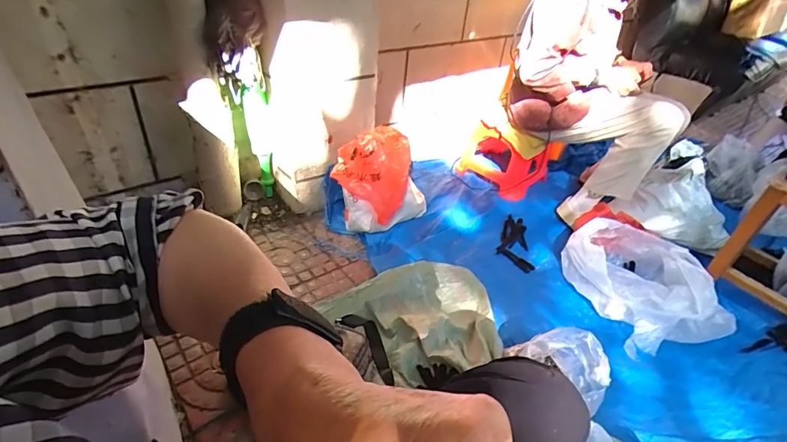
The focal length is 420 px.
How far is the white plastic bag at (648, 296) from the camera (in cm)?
121.8
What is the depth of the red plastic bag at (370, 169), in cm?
128.6
